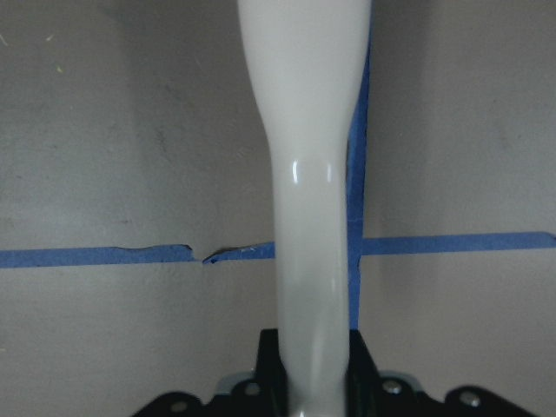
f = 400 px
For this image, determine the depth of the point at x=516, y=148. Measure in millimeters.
Its depth is about 196 millimetres.
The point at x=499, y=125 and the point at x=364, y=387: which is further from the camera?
The point at x=499, y=125.
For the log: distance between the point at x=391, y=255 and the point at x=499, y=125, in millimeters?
Best guess: 82 millimetres.
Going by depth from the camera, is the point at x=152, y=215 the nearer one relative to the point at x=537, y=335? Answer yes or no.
yes
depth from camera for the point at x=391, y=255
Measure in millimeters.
Looks like 214 millimetres.
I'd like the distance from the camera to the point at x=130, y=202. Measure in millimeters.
Depth: 199 millimetres.
